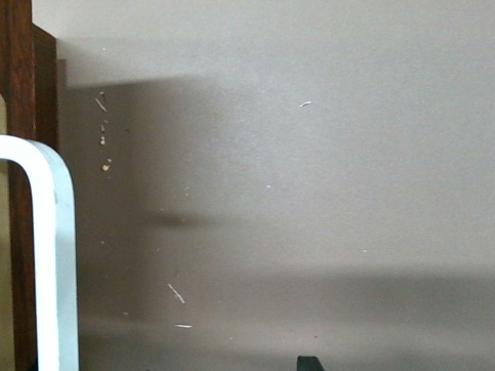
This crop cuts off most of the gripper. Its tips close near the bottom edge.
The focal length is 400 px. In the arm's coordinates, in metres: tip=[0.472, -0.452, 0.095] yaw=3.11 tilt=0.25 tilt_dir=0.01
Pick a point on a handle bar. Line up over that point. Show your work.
Handle bar: pixel (54, 294)
Where the gripper would land: (229, 293)
Offset right in the image ≈ -0.025 m
Offset up in the image ≈ 0.043 m
Image right, in the arm's axes = (cos(yaw), sin(yaw)) = (cos(3.11), sin(3.11)) = (-1.000, 0.032)
Image up, in the arm's axes = (-sin(yaw), cos(yaw)) = (-0.032, -1.000)
Move = offset right · image right + offset up · image up = -0.025 · (-1.000, 0.032) + 0.043 · (-0.032, -1.000) = (0.024, -0.044) m
Goal = tip + move = (0.472, -0.452) + (0.024, -0.044) = (0.496, -0.496) m
Length of the move = √(0.024² + (-0.044)²) = 0.050 m
Lined up already (within 0.02 m)? 0.050 ≥ 0.02, so no
